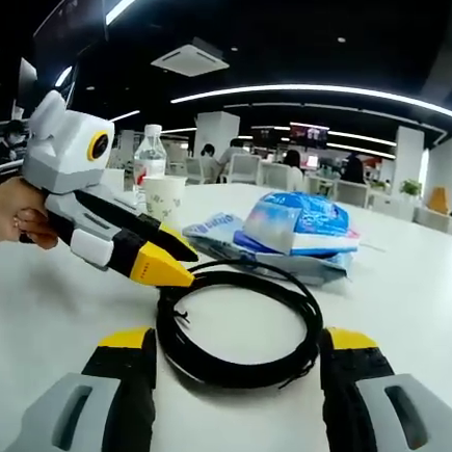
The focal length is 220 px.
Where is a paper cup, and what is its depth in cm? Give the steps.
Location: (164, 190)
Edges: (145, 198), (181, 202)
Size in the image = √((181 − 145)² + (202 − 198)²) = 36 px
True size ≈ 5.7 cm
Depth = focal length × true size ÷ size in the image = 220 × 5.7 ÷ 36 = 34.8 cm
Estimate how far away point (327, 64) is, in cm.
264.1
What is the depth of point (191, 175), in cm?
384.1
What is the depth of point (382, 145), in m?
4.417
